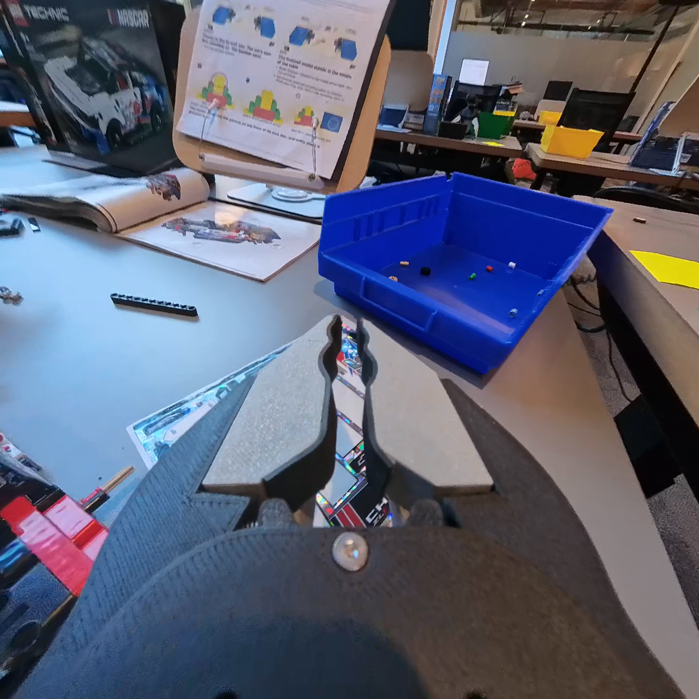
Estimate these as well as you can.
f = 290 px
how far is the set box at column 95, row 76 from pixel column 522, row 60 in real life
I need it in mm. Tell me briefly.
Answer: Close to 6241 millimeters.
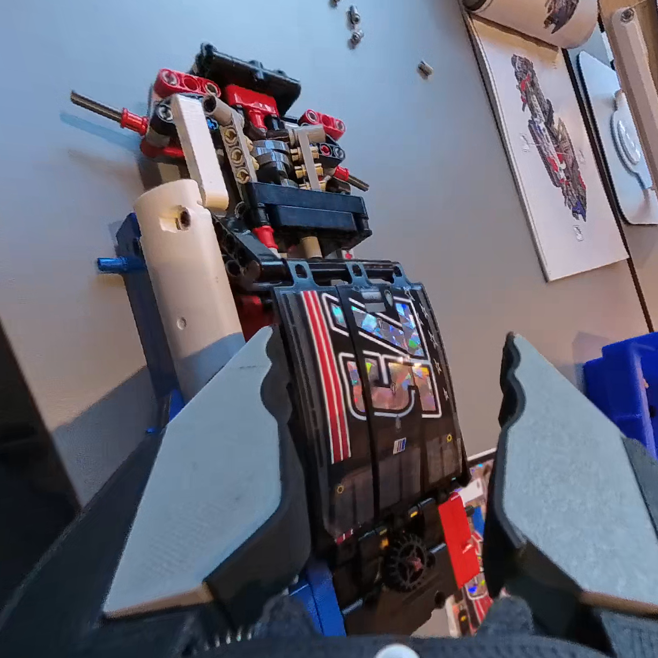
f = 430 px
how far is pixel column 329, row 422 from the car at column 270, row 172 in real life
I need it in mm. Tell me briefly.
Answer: Close to 109 millimeters.
